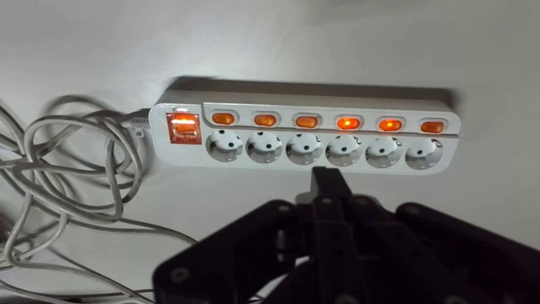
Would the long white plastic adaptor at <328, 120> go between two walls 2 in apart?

no

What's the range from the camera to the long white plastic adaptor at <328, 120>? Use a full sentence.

The estimated depth of the long white plastic adaptor at <328, 120> from the camera is 31.1 cm.

